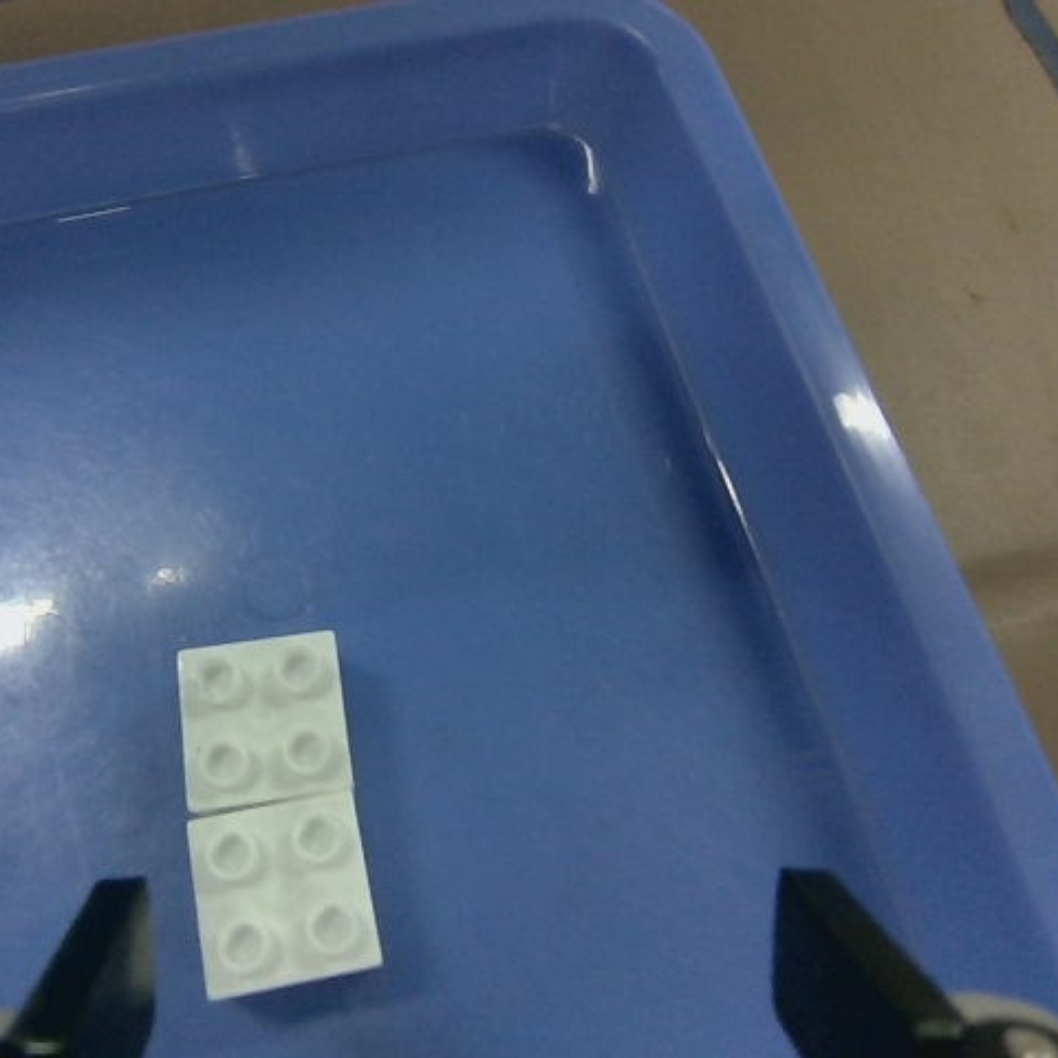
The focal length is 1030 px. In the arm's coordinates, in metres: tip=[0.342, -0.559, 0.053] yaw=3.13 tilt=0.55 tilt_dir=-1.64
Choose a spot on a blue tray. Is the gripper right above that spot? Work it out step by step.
Blue tray: pixel (404, 329)
Going straight down, the gripper lands at: (435, 923)
Offset right in the picture ≈ -0.003 m
Offset up in the picture ≈ 0.140 m
Picture right, in the arm's axes = (cos(yaw), sin(yaw)) = (cos(3.13), sin(3.13)) = (-1.000, 0.012)
Picture up, in the arm's axes = (-sin(yaw), cos(yaw)) = (-0.012, -1.000)
Move = offset right × picture right + offset up × picture up = -0.003 × (-1.000, 0.012) + 0.140 × (-0.012, -1.000) = (0.001, -0.140) m
Goal = tip + move = (0.342, -0.559) + (0.001, -0.140) = (0.343, -0.699) m
Distance to move = √(0.001² + (-0.140)²) = 0.140 m
Lined up (within 0.02 m)? 0.140 ≥ 0.02, so no
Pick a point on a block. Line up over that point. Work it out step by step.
Block: pixel (285, 915)
Going straight down, the gripper lands at: (435, 923)
Offset right in the picture ≈ -0.029 m
Offset up in the picture ≈ 0.001 m
Picture right, in the arm's axes = (cos(yaw), sin(yaw)) = (cos(3.13), sin(3.13)) = (-1.000, 0.012)
Picture up, in the arm's axes = (-sin(yaw), cos(yaw)) = (-0.012, -1.000)
Move = offset right × picture right + offset up × picture up = -0.029 × (-1.000, 0.012) + 0.001 × (-0.012, -1.000) = (0.029, -0.001) m
Goal = tip + move = (0.342, -0.559) + (0.029, -0.001) = (0.371, -0.560) m
Distance to move = √(0.029² + (-0.001)²) = 0.029 m
Lined up before moving (within 0.02 m)? 0.029 ≥ 0.02, so no
